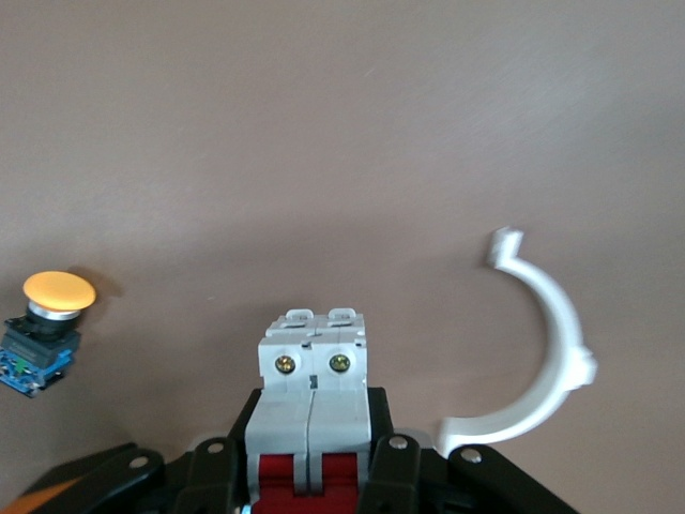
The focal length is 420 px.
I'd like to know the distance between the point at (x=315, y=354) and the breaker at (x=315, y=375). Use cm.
~0.7 cm.
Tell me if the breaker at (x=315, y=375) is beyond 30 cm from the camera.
No.
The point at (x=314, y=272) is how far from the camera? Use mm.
~270 mm.
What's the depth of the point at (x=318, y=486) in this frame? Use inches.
~4.6 in.
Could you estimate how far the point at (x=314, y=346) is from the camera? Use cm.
~13.7 cm.
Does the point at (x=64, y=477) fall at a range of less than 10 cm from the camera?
No.
